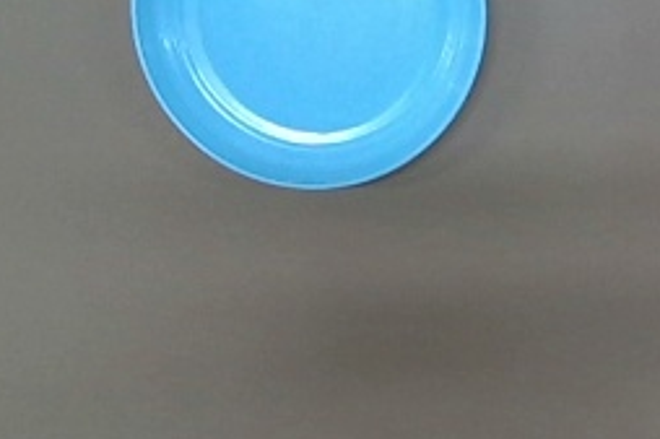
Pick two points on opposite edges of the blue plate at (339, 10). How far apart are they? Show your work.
True size ≈ 19.6 cm
Endpoints: (133, 10), (484, 10)
Size in pixels = 484 − 133 = 351 px
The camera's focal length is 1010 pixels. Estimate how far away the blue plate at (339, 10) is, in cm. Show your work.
Depth = focal length × true size / size in pixels = 1010 × 19.6 / 351 = 56.4 cm
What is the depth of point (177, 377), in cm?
62.1
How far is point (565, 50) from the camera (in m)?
0.583
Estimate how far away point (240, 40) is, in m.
0.579
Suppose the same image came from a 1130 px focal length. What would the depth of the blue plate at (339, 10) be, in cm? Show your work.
Depth = focal length × true size / size in pixels = 1130 × 19.6 / 351 = 63.1 cm
